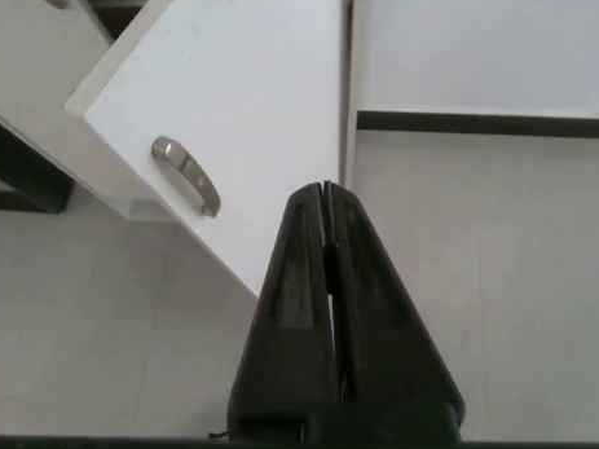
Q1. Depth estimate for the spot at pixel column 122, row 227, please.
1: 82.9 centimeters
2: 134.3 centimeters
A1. 1

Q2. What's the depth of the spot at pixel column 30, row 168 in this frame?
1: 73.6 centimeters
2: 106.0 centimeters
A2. 1

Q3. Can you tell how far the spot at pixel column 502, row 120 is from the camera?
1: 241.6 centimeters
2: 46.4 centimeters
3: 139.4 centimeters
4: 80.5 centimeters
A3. 4

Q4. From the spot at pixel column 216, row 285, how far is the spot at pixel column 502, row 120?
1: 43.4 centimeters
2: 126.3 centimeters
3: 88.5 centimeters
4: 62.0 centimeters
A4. 4

